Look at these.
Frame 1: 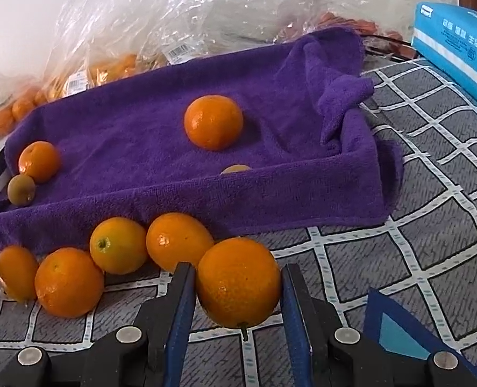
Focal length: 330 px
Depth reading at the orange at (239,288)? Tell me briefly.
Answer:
Estimated at 0.104m.
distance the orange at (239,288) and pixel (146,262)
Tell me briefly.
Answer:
Best guess: 0.094m.
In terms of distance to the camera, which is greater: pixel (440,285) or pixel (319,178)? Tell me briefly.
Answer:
The farther one is pixel (319,178).
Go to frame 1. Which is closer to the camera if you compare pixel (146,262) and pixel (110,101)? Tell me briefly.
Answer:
It looks like pixel (146,262) is nearer.
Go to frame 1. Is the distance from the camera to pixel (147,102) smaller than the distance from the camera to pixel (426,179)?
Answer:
no
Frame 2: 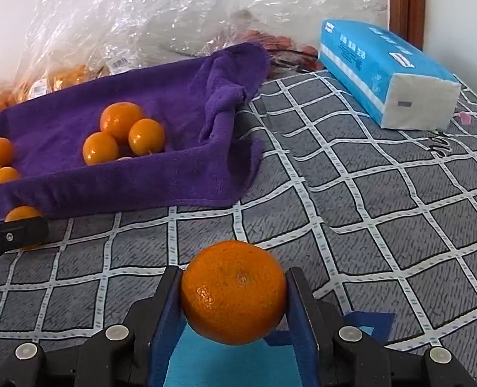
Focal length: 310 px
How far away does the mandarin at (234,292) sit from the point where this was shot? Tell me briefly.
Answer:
It's 0.100m away.
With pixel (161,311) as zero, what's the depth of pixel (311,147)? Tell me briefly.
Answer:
Depth difference is 0.149m.
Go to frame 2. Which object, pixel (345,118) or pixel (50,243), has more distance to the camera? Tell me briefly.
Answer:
That would be pixel (345,118).
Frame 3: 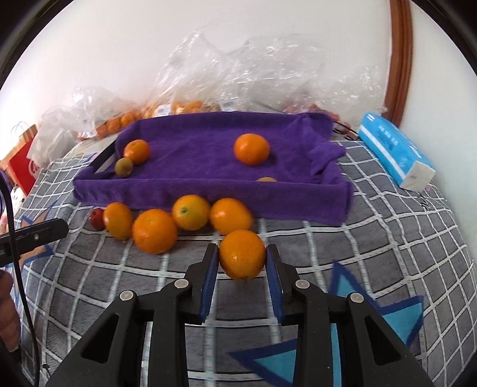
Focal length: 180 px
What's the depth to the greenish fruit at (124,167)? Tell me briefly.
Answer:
Looks like 0.207m.
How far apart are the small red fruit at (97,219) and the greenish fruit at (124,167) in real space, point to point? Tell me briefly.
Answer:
Around 0.086m.
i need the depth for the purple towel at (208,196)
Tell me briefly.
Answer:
Maybe 0.161m.
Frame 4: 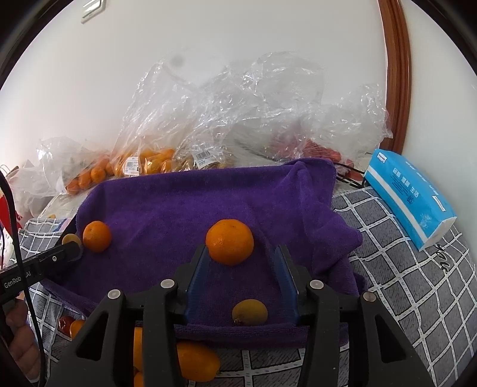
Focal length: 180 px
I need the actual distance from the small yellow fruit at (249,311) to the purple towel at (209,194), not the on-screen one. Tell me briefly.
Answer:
Roughly 0.176m.
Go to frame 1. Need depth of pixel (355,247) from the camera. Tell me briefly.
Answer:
About 0.159m from the camera.
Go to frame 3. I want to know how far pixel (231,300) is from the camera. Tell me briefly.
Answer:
Roughly 0.117m from the viewpoint.
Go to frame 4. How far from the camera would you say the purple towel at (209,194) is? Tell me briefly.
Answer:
0.255m or so.
